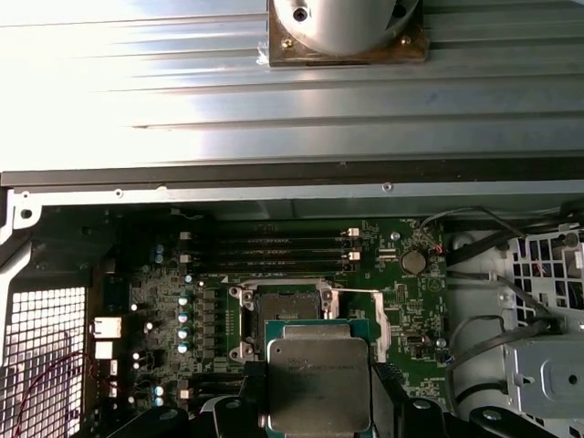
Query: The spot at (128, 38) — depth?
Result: 0.376 m.
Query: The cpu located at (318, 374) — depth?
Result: 0.143 m.
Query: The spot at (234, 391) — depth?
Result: 0.310 m.
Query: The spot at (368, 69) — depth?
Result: 0.363 m.
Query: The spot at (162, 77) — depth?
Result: 0.369 m.
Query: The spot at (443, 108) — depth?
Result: 0.356 m.
